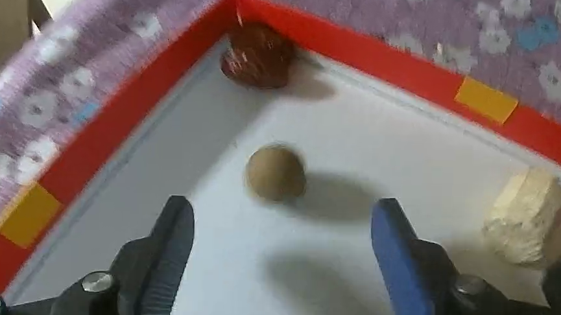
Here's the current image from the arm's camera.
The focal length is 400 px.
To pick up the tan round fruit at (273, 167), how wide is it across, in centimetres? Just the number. 2
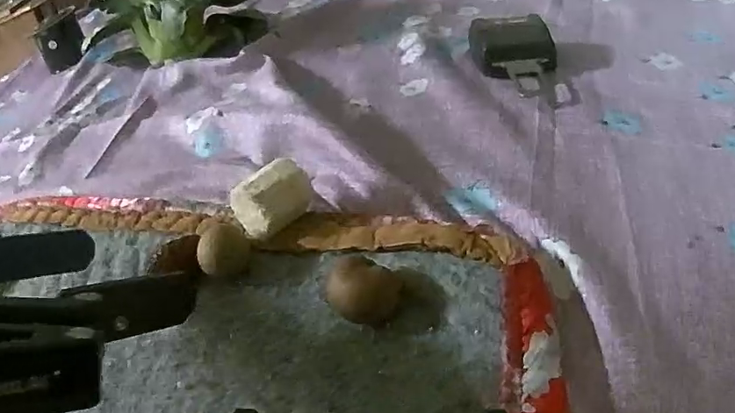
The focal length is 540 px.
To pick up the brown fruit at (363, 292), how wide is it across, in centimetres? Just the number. 3
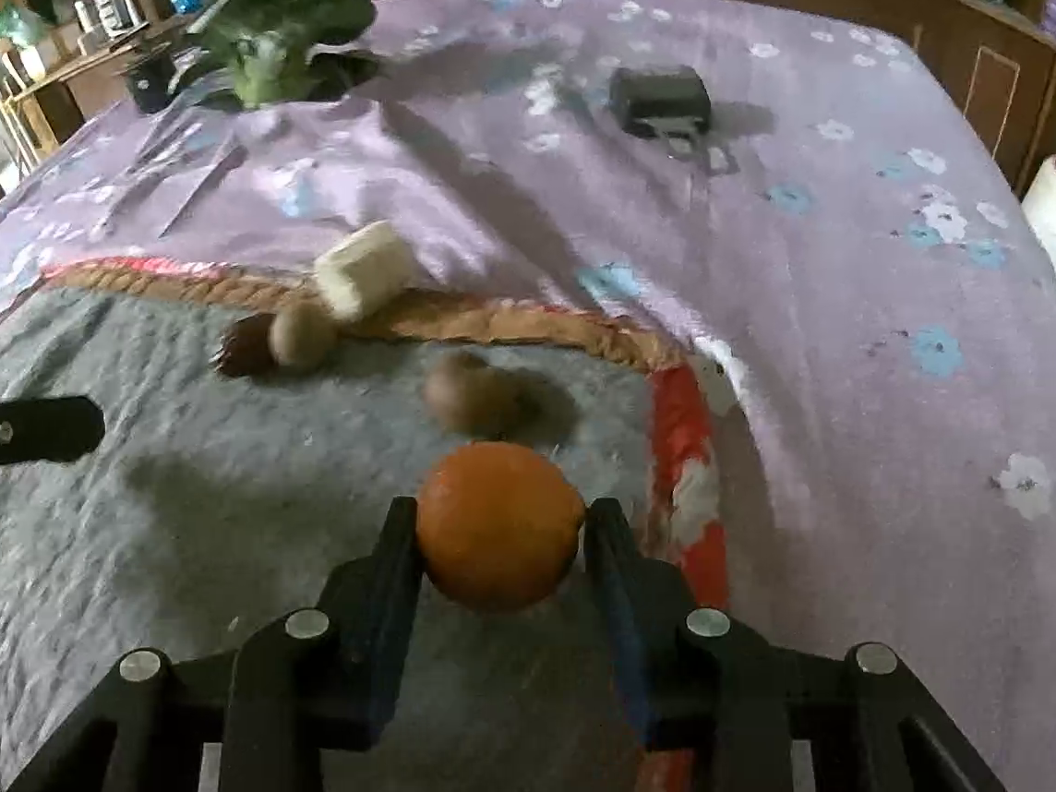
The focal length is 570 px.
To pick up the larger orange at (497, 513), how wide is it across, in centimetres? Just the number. 3
